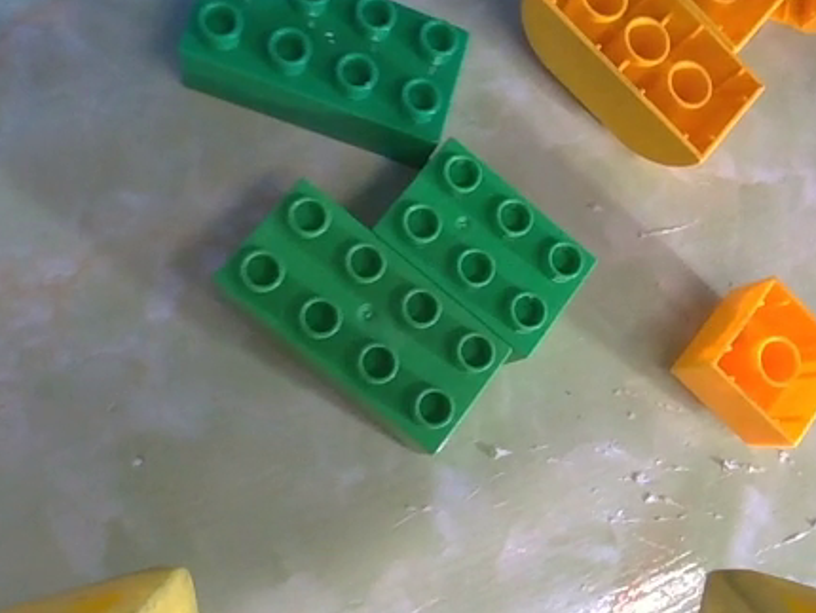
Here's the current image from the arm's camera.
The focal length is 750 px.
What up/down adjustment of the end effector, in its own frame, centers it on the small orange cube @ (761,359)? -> down 30mm
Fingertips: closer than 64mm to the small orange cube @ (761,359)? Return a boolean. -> false
